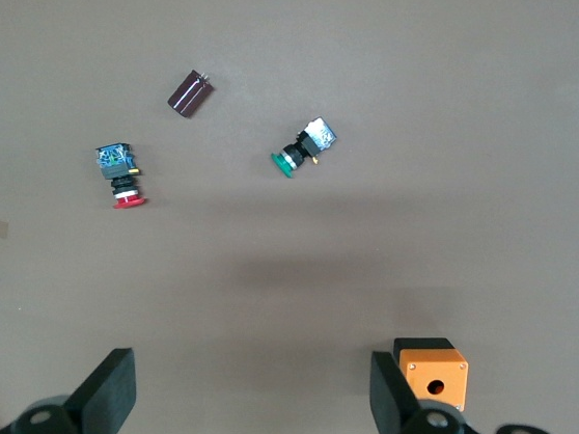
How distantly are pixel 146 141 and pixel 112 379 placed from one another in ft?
1.395

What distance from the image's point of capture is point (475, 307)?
557 millimetres

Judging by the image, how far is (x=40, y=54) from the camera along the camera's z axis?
0.484m

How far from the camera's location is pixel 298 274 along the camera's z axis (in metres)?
0.545

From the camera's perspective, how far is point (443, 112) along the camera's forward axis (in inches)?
19.84

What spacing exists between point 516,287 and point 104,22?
0.635 m

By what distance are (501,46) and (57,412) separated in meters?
0.563

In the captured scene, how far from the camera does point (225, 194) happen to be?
52.2cm

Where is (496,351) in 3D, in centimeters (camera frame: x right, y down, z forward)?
(29.3, 19.0, 57.1)

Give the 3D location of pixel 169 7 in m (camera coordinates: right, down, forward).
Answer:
(-0.144, -0.252, 0.476)

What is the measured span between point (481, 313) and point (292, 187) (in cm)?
31.7

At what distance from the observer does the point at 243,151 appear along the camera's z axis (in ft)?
1.676

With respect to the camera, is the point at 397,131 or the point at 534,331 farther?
the point at 534,331

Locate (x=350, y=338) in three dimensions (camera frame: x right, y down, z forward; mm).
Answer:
(85, 171, 565)

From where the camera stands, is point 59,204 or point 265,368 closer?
point 59,204

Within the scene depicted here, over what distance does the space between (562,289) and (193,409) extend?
548 mm

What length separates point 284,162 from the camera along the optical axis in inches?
19.27

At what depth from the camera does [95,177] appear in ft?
1.691

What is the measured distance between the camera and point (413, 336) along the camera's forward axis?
0.565 m

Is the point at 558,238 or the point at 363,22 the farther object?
the point at 558,238

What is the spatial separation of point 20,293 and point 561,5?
31.05 inches
